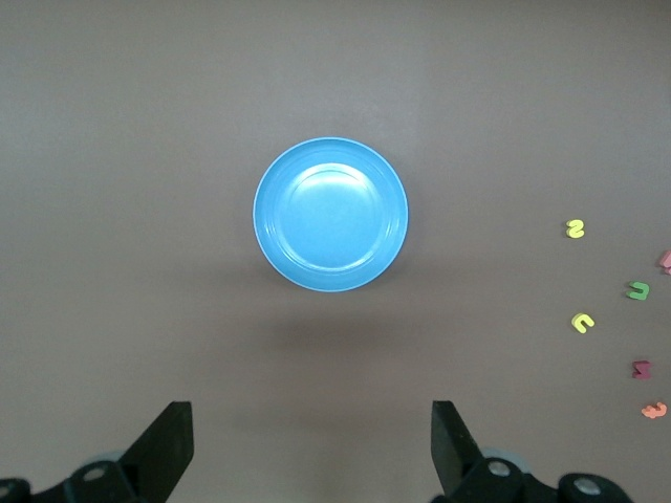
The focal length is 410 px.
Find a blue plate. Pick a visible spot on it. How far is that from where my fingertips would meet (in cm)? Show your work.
Where the fingertips would meet: pixel (313, 409), depth ≈ 16.4 cm
Blue plate: pixel (329, 201), depth ≈ 53.1 cm
Ahead = object depth − fingertip depth = 53.1 − 16.4 = 36.7 cm
Right of the fingertips ≈ -0.2 cm
Down from the fingertips ≈ -13.3 cm
Straight-line distance = √(ahead² + right² + down²) = √(36.7² + (-0.2)² + (-13.3)²) = 39.0 cm
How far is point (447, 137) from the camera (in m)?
0.524
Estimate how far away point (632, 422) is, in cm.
59.4
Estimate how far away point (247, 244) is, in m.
0.546
